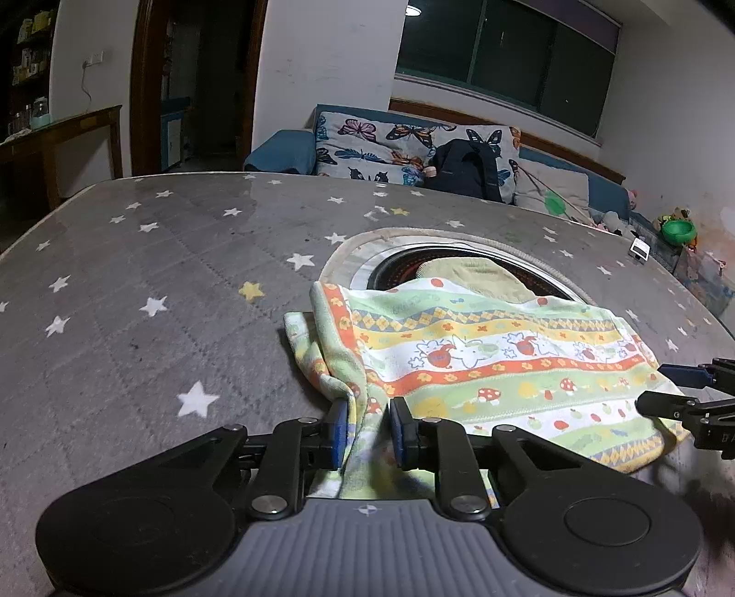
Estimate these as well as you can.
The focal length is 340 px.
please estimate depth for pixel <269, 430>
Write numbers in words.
six inches
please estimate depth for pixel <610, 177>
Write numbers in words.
ninety inches
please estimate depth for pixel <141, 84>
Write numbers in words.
fifty-three inches
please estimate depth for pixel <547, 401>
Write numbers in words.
seven inches
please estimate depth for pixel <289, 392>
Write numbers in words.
seven inches
